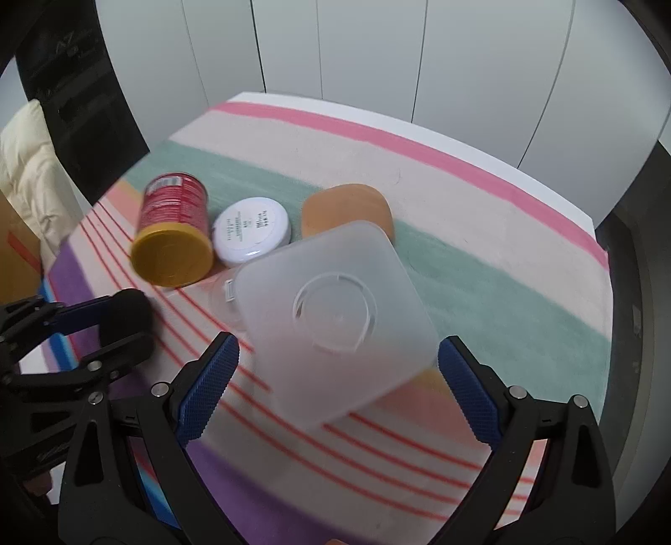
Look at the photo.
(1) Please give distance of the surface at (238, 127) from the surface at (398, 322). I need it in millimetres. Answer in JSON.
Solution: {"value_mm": 289}
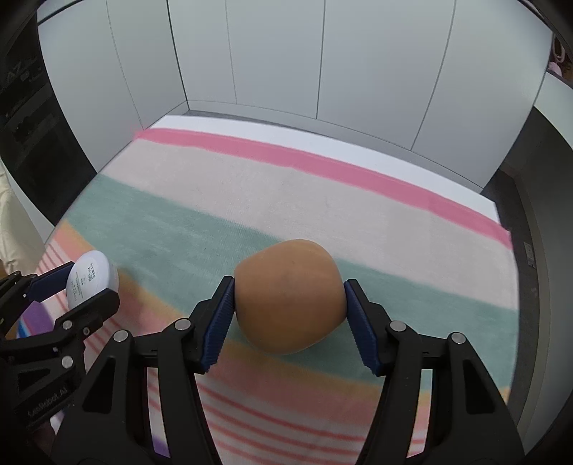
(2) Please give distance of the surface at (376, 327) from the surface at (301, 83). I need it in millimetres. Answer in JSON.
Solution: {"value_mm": 1033}
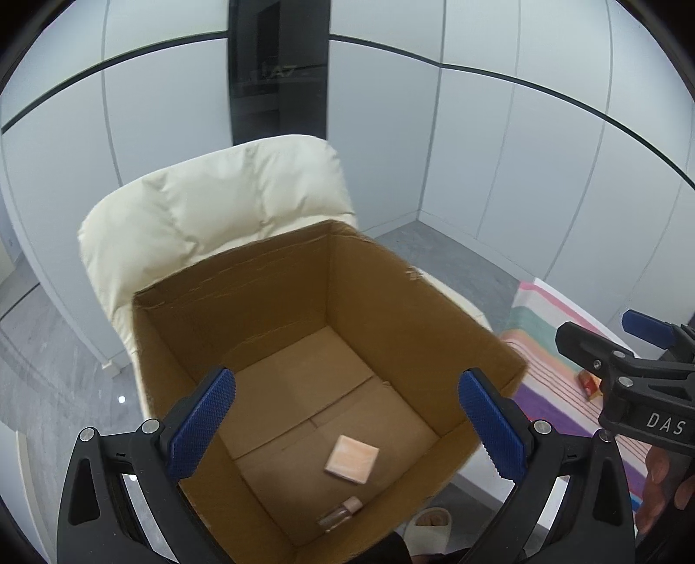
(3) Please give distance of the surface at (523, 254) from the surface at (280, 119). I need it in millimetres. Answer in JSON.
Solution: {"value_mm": 1323}
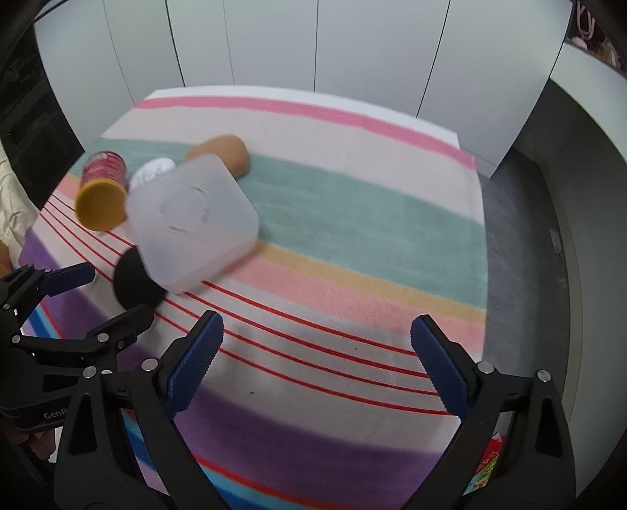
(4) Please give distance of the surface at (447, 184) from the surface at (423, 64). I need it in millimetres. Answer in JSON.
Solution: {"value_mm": 807}
